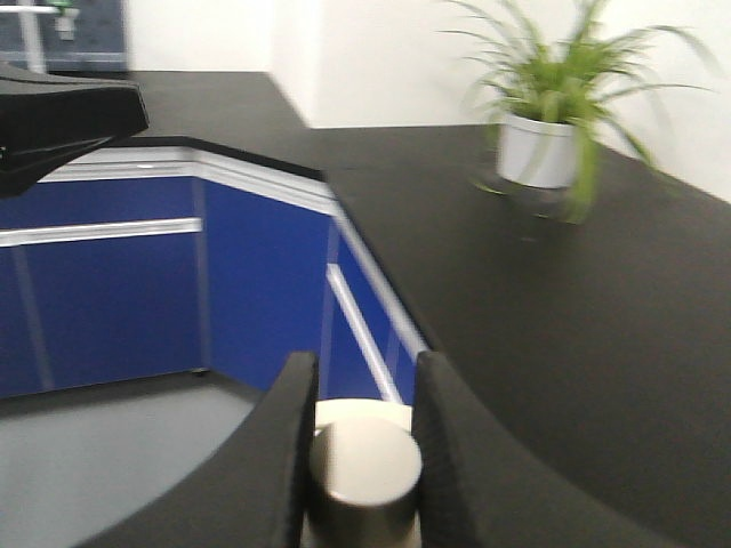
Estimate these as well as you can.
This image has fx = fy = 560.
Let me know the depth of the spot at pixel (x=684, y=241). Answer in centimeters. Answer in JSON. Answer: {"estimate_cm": 91}
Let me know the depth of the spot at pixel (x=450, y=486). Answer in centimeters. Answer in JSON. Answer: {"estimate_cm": 8}
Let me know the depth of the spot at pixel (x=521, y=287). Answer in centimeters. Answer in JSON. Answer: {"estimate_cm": 74}
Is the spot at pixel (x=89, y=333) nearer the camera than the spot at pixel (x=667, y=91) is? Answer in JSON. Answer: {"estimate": false}
